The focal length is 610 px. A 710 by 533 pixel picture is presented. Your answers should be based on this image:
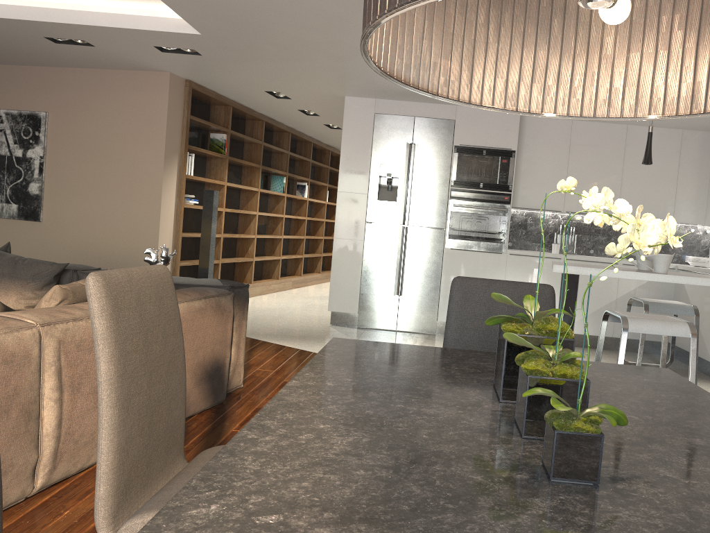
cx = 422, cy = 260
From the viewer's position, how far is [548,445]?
3.08 ft

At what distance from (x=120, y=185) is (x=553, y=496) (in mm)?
6519

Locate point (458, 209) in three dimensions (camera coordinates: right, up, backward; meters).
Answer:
(0.40, 0.56, -6.63)

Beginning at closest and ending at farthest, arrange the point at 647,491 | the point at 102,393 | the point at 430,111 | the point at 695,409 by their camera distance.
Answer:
1. the point at 647,491
2. the point at 102,393
3. the point at 695,409
4. the point at 430,111

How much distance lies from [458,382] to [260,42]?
4.21m

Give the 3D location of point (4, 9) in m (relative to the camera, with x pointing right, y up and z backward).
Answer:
(-3.30, 1.98, -4.83)

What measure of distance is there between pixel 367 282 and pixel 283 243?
3.79 metres

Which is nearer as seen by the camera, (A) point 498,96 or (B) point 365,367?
(A) point 498,96

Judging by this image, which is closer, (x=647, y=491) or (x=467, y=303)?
(x=647, y=491)

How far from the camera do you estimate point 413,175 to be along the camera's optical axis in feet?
21.7

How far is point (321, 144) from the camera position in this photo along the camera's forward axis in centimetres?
1051

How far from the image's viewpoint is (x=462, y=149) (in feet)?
21.7

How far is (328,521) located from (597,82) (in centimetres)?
89

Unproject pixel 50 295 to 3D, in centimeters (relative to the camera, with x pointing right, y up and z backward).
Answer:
(-159, -15, -261)

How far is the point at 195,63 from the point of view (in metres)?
5.75

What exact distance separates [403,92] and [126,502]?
536 centimetres

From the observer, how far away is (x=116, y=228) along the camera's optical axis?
20.9 feet

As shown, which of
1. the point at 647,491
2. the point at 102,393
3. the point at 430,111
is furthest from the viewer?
the point at 430,111

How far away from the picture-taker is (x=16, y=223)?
6.60 meters

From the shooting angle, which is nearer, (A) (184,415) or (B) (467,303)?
(A) (184,415)

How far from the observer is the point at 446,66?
3.71 ft

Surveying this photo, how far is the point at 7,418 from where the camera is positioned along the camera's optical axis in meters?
2.05

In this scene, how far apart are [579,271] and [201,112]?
5.63m
